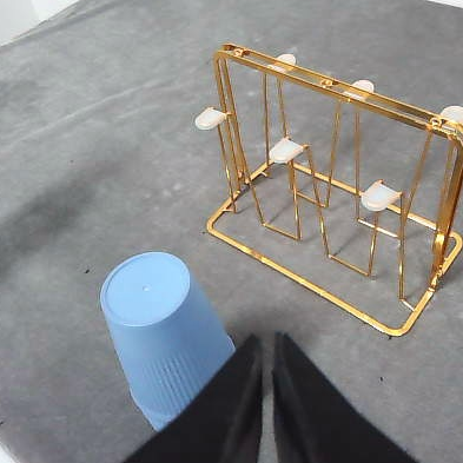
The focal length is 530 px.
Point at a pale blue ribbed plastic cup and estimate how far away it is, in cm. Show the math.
Pixel: (173, 344)
Endpoints: (119, 358), (210, 304)
Size in pixels = √((210 - 119)² + (358 - 304)²) = 106 px
Real size ≈ 6.5 cm
Depth = focal length × real size / size in pixels = 530 × 6.5 / 106 = 32.5 cm
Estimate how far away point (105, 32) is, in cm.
84.3
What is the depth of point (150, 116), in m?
0.691
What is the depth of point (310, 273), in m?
0.498
